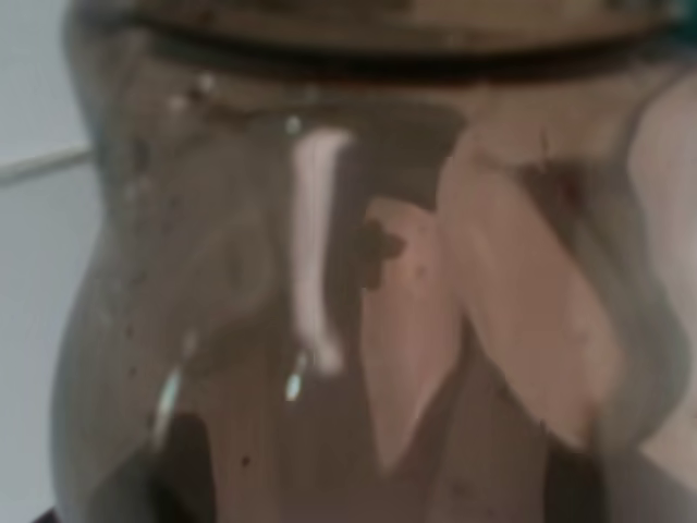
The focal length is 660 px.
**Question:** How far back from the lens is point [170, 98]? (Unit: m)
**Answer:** The camera is 0.344 m from point [170, 98].

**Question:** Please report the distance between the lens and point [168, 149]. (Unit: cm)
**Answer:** Point [168, 149] sits about 33.5 cm away.

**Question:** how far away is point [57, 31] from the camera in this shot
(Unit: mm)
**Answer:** Approximately 335 mm.

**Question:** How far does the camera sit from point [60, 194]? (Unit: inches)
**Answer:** Its depth is about 13.0 in.

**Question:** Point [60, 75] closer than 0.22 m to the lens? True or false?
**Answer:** false

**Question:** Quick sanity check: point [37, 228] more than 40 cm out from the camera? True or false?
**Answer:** false

